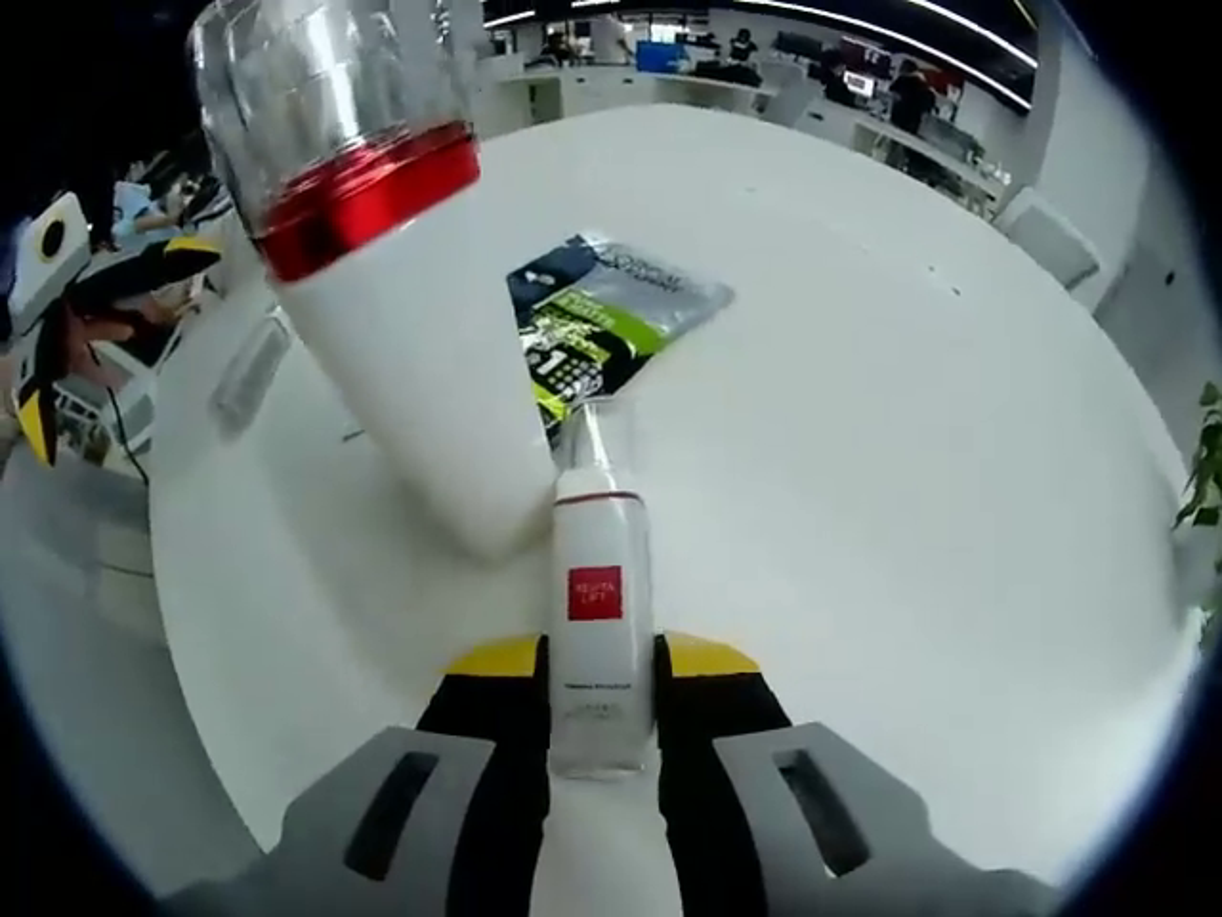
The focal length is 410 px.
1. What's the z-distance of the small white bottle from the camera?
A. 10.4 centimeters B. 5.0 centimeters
A
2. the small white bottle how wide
2.7 centimeters
